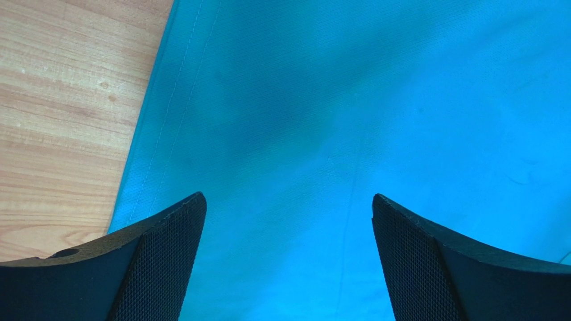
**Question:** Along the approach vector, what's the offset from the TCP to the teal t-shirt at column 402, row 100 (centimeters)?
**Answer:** 7.7

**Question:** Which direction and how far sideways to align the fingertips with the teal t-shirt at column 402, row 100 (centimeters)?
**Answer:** 7.6 right

